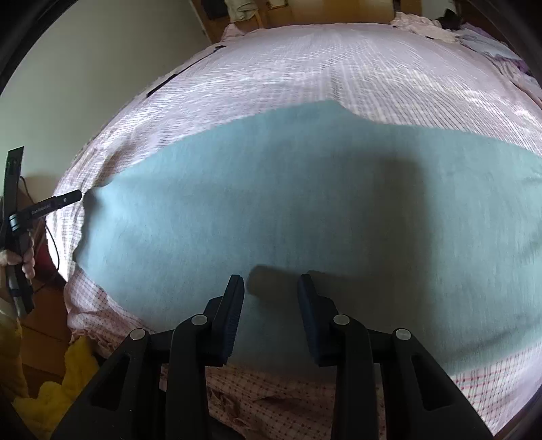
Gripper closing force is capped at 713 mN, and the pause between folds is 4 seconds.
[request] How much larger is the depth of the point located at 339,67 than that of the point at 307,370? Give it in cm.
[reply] 13.6 centimeters
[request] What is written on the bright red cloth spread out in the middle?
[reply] The cloth spread out in the middle is a dull grey-green rather than bright red, and no writing can be seen on it.
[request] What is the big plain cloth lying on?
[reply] It is lying on a pale, patterned cover that looks like bedding.
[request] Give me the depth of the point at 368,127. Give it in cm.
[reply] 15.0 centimeters
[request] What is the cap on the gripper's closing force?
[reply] The closing force is capped at 713 mN.
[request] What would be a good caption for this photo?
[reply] A gripper's view of a large piece of cloth spread over a patterned cover, with another gripper at the left edge.
